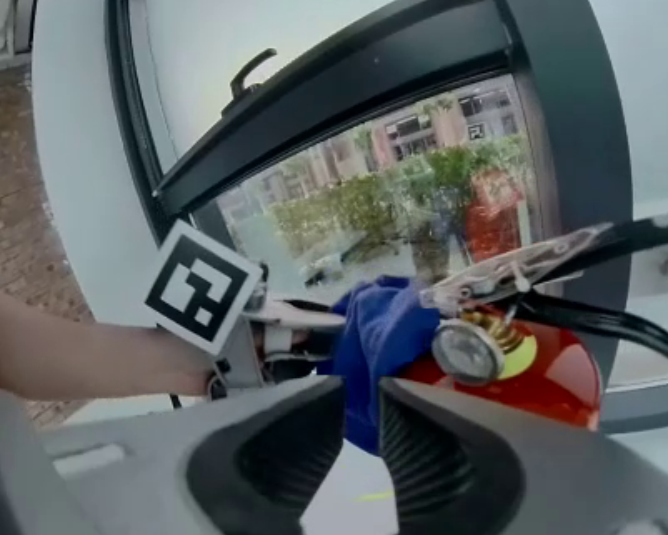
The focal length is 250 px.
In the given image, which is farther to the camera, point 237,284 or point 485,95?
point 485,95

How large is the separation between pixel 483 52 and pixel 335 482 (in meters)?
0.74

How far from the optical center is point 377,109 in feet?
1.06

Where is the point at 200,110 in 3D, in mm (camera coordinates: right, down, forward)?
(-326, -366, 508)

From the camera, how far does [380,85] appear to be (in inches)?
9.98

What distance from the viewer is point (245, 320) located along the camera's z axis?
0.16m

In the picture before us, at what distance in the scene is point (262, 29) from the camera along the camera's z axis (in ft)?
1.10

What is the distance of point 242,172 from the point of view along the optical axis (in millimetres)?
482

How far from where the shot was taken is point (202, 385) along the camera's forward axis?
0.19 meters

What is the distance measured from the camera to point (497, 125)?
0.894 feet

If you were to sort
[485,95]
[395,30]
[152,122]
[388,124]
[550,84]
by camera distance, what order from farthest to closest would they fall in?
1. [152,122]
2. [388,124]
3. [485,95]
4. [395,30]
5. [550,84]

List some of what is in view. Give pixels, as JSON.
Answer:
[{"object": "gauge", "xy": [463, 349]}, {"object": "levers", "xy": [610, 245]}]

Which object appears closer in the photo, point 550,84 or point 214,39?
point 550,84

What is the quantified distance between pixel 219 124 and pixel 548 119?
0.48 m

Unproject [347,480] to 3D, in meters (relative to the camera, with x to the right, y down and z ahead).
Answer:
(0.017, 0.440, 0.433)

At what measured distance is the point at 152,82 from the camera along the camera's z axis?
1.852ft

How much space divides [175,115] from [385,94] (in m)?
0.62

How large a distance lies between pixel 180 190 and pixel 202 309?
1.890 feet
